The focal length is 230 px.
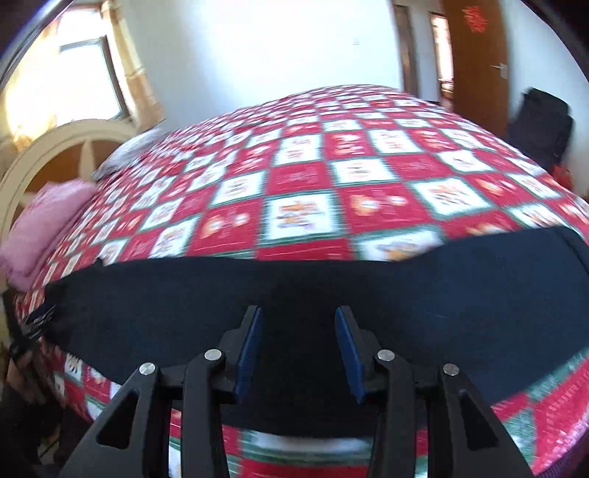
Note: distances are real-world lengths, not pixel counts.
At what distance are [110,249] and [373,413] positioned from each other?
465 mm

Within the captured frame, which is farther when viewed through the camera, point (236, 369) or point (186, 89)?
point (186, 89)

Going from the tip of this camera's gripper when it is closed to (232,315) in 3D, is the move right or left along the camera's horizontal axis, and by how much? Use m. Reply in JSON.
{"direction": "left", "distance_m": 0.051}

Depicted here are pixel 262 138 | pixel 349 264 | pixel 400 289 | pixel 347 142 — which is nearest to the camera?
pixel 400 289

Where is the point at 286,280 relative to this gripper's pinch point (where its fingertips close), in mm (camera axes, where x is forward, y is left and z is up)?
(50, 8, 14)

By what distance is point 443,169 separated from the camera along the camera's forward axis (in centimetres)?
27.6

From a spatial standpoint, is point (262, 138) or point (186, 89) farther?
point (186, 89)

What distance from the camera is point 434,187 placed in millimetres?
248

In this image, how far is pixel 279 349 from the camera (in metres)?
0.144

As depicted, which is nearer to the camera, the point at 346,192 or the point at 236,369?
the point at 236,369

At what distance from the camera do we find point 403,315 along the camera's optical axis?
137mm

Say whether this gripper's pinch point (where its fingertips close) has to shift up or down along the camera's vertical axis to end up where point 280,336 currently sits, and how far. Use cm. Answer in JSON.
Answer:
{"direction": "down", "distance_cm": 2.2}

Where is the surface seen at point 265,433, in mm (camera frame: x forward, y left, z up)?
(116, 20, -123)

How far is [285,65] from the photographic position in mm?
1626

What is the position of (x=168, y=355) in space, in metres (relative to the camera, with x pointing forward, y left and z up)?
(0.159, 0.110, -0.089)

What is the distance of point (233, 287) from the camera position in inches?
7.31

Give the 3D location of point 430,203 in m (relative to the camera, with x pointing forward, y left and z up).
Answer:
(0.225, -0.158, 0.057)

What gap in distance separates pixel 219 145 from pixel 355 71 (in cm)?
197.5

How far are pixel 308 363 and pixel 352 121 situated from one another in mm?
568

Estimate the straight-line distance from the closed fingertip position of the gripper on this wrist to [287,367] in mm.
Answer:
40

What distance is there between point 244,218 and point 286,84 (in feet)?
7.194

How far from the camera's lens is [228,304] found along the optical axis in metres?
0.177

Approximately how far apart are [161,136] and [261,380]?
162.0 centimetres

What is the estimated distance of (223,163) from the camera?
1.532ft

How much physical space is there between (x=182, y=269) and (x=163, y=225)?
0.572ft

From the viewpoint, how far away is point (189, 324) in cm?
17.2

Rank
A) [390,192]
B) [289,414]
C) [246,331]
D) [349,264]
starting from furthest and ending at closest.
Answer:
1. [390,192]
2. [349,264]
3. [289,414]
4. [246,331]
